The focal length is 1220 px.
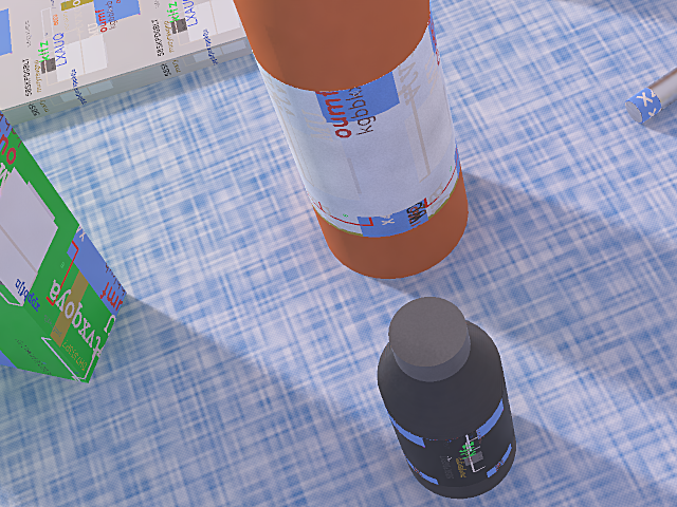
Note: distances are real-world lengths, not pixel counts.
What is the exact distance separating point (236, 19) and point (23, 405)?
251 mm

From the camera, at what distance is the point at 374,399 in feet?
1.899

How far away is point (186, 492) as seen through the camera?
0.573 meters

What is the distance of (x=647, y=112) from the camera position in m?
0.621

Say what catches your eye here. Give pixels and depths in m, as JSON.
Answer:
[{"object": "bottle", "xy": [446, 399], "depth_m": 0.473}, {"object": "battery", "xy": [672, 86], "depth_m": 0.623}]

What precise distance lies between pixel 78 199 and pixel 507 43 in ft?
0.827

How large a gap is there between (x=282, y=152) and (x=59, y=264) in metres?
0.151

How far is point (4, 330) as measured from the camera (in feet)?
1.905

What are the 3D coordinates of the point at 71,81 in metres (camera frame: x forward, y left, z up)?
(0.706, 0.154, 0.099)

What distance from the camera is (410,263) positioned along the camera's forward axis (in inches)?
23.65

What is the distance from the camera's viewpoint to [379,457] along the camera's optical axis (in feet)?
1.848

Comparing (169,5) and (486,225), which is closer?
(486,225)

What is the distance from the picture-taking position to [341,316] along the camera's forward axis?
60.6 centimetres

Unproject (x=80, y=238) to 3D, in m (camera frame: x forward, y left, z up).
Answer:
(0.585, 0.123, 0.007)

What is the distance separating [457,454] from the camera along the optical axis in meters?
0.502

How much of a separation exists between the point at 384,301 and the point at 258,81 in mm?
167
